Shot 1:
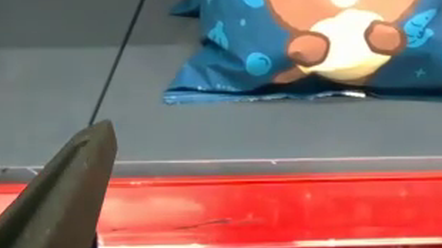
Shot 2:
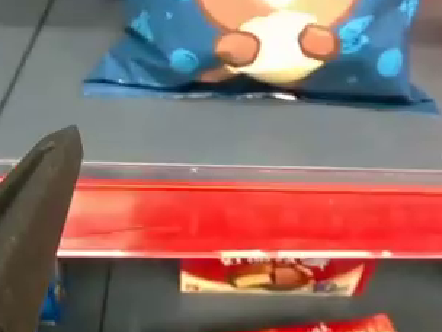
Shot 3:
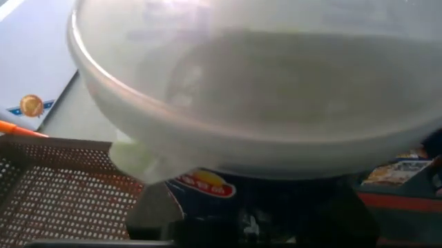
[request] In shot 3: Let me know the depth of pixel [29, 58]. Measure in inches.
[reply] 48.0 inches
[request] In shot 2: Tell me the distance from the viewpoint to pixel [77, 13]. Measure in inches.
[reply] 13.8 inches
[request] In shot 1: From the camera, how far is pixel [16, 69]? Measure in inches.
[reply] 13.8 inches
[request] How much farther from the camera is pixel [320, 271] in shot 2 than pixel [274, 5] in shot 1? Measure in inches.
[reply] 14.1 inches
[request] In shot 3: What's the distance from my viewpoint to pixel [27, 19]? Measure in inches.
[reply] 47.7 inches
